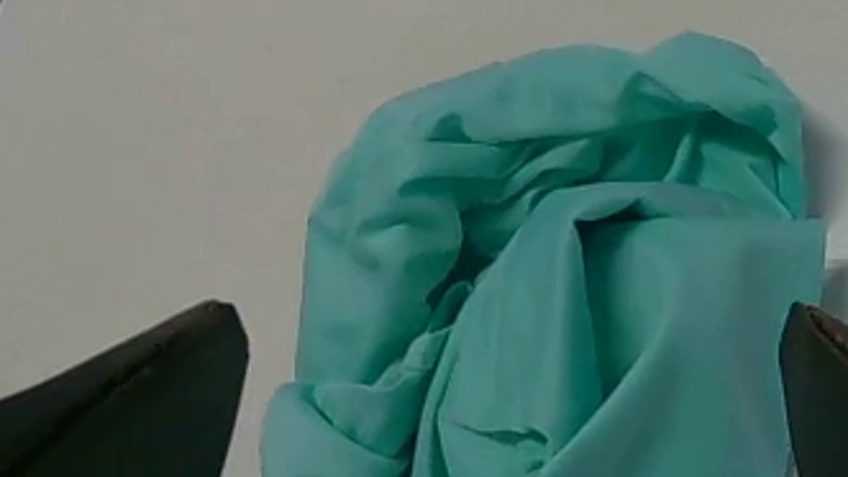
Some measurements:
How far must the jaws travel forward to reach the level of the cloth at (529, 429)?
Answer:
About 0.074 meters
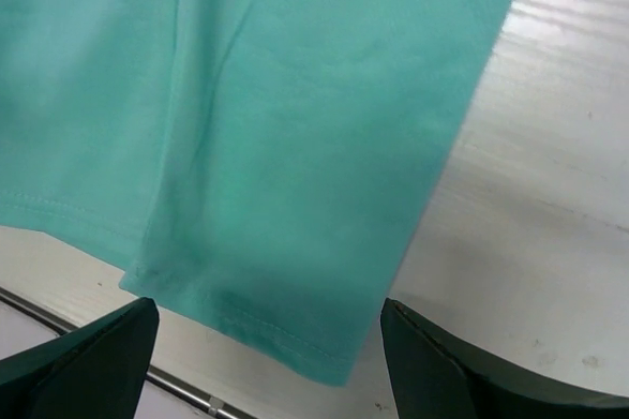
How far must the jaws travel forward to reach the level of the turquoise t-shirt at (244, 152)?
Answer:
About 0.061 meters
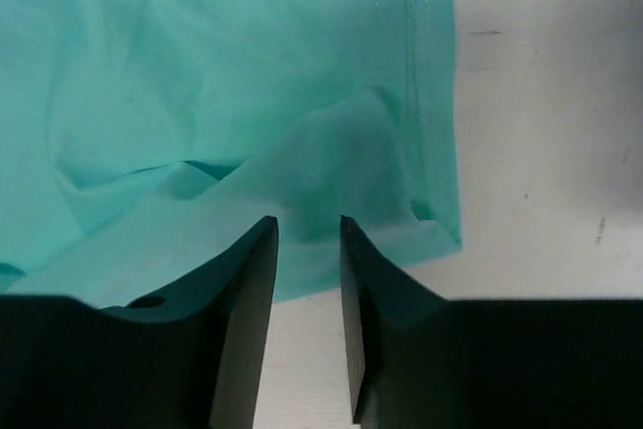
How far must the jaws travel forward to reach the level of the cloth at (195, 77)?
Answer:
About 0.064 meters
